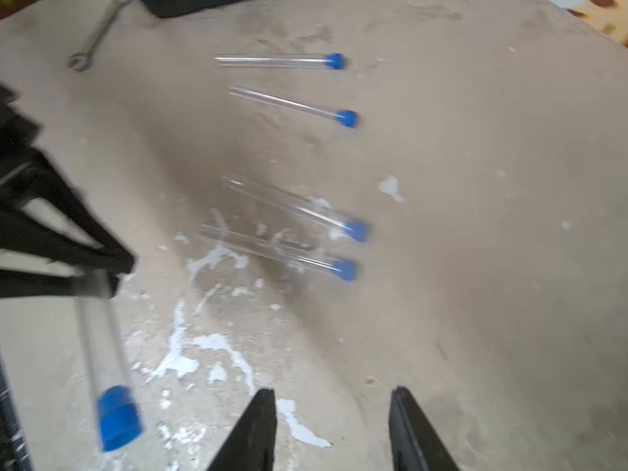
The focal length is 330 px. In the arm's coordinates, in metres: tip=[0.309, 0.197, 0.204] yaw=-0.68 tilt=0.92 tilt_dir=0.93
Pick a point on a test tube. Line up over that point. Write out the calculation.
Test tube: pixel (340, 115)
Spot straight below the gripper: (344, 400)
Gap right in the picture ≈ -0.001 m
Gap up in the picture ≈ 0.257 m
Picture right, in the arm's axes = (cos(yaw), sin(yaw)) = (cos(-0.68), sin(-0.68)) = (0.778, -0.629)
Picture up, in the arm's axes = (-sin(yaw), cos(yaw)) = (0.629, 0.778)
Move = gap right * picture right + gap up * picture up = -0.001 * (0.778, -0.629) + 0.257 * (0.629, 0.778) = (0.161, 0.201) m
Target = tip + move = (0.309, 0.197) + (0.161, 0.201) = (0.470, 0.398) m
Length of the move = sqrt(0.161^2 + 0.201^2) = 0.258 m
Lined up before the move (within 0.02 m)? 0.258 >= 0.02, so no
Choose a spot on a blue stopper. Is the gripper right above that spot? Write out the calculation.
Blue stopper: pixel (118, 416)
Spot straight below the gripper: (344, 400)
Gap right in the picture ≈ -0.091 m
Gap up in the picture ≈ -0.005 m
Picture right, in the arm's axes = (cos(yaw), sin(yaw)) = (cos(-0.68), sin(-0.68)) = (0.778, -0.629)
Picture up, in the arm's axes = (-sin(yaw), cos(yaw)) = (0.629, 0.778)
Move = gap right * picture right + gap up * picture up = -0.091 * (0.778, -0.629) + (-0.005) * (0.629, 0.778) = (-0.074, 0.053) m
Target = tip + move = (0.309, 0.197) + (-0.074, 0.053) = (0.235, 0.250) m
Length of the move = sqrt((-0.074)^2 + 0.053^2) = 0.091 m
Lined up (within 0.02 m)? 0.091 >= 0.02, so no
